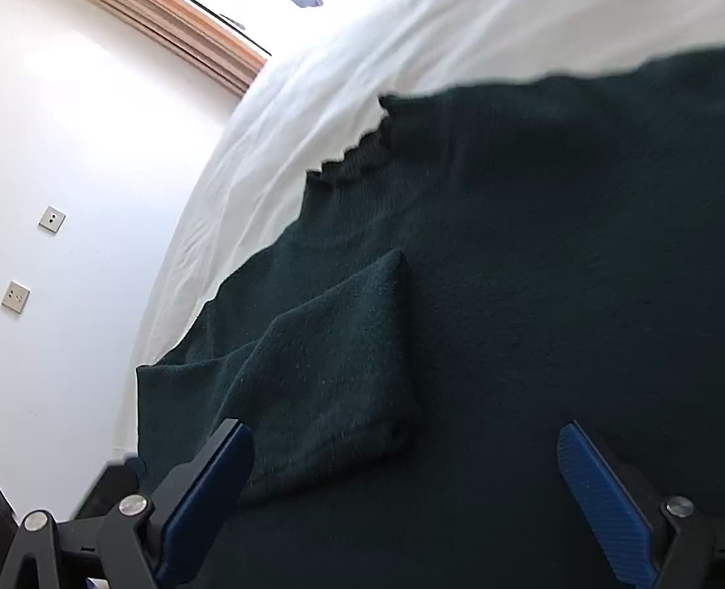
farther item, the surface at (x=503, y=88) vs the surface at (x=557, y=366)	surface at (x=503, y=88)
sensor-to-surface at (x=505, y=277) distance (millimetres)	153
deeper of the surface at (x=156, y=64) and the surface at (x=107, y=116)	surface at (x=156, y=64)
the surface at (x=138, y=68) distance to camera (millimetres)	1787
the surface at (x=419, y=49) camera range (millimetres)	343
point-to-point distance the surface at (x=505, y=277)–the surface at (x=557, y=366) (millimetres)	44
